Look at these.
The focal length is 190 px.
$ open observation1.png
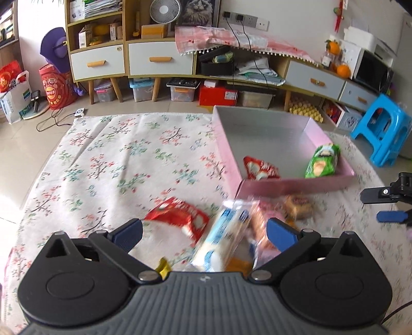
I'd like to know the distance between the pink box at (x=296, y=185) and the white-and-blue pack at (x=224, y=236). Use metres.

My estimate is 0.140 m.

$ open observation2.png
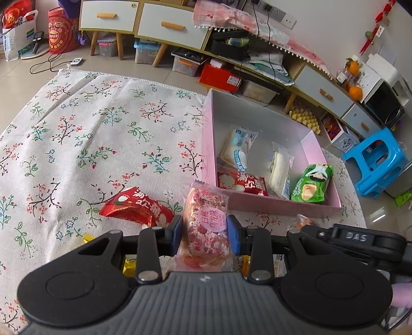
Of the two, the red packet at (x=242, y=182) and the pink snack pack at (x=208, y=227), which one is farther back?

The red packet sits farther back.

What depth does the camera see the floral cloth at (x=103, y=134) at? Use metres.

The depth is 0.239 m.

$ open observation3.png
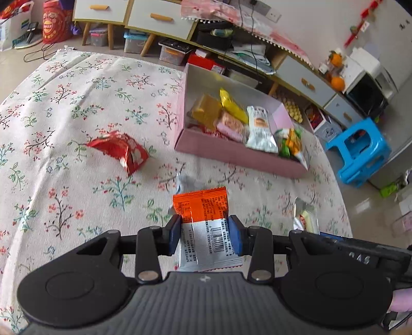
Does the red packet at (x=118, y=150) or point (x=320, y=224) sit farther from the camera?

Point (x=320, y=224), it's more distant.

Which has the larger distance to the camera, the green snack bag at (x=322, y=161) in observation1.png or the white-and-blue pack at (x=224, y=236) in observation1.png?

I think the green snack bag.

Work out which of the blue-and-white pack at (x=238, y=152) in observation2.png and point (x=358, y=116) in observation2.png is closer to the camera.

It looks like the blue-and-white pack at (x=238, y=152) in observation2.png is nearer.

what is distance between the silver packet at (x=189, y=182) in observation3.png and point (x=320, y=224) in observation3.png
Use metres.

I'd say 0.271 m.

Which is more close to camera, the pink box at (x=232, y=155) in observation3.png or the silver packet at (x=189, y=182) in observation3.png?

The silver packet is closer to the camera.

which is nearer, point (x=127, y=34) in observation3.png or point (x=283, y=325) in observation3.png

Pretty sure it's point (x=283, y=325) in observation3.png.

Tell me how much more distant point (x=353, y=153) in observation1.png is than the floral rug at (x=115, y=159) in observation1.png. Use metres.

0.110 m.

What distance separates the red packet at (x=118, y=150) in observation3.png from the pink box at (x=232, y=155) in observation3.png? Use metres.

I'd say 0.159 m.

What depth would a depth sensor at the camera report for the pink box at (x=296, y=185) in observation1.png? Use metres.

Roughly 0.264 m from the viewpoint.

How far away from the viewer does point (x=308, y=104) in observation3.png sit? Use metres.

1.386 m, roughly.

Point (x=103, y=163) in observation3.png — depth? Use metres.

That's 0.216 m.

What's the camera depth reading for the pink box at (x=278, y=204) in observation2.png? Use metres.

About 0.237 m.

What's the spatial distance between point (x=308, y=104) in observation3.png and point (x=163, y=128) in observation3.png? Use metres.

Just about 1.558 m.

